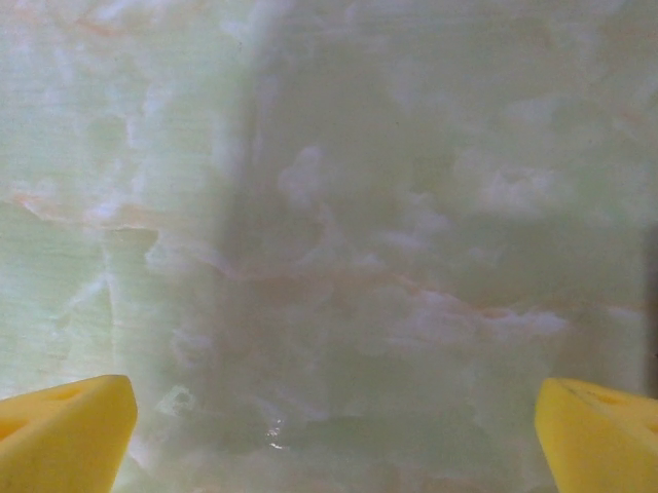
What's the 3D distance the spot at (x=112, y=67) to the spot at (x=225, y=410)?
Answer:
3.8 in.
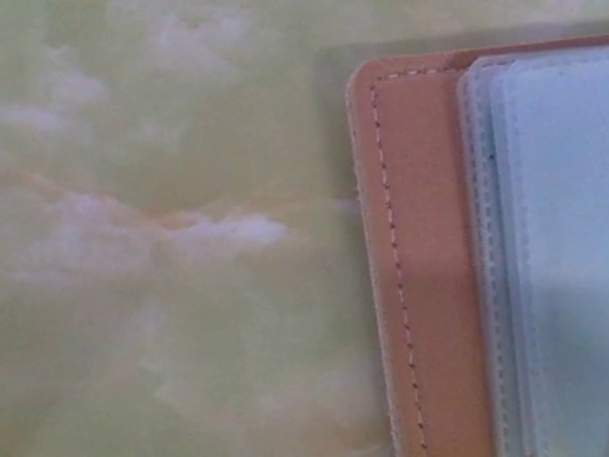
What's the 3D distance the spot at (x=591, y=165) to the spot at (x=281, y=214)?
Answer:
2.0 in.
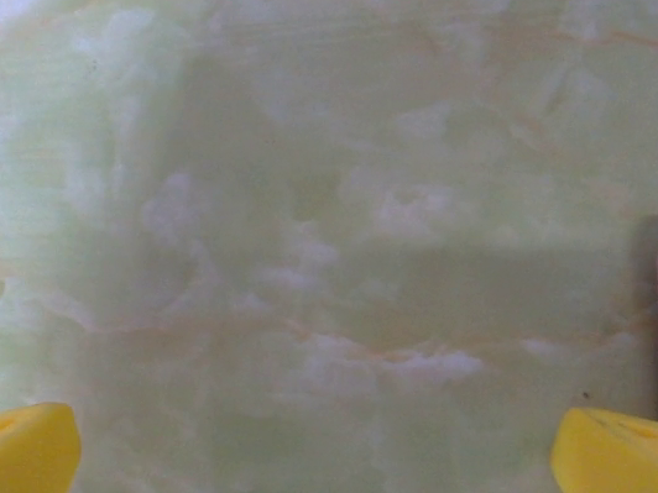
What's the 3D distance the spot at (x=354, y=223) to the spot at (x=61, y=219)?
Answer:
2.5 in.
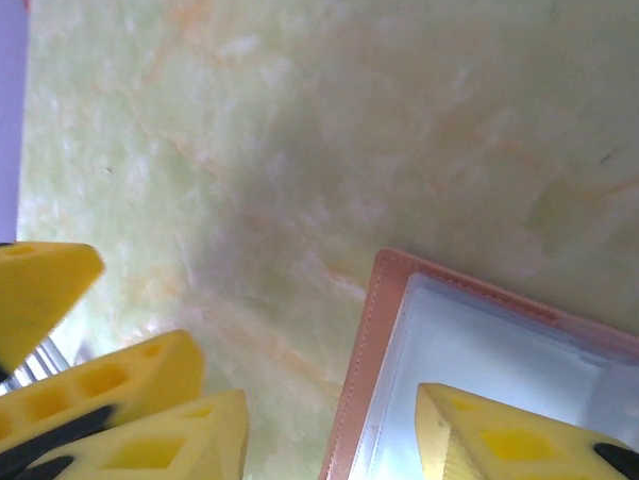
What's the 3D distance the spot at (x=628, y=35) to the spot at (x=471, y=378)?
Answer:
4.0 in.
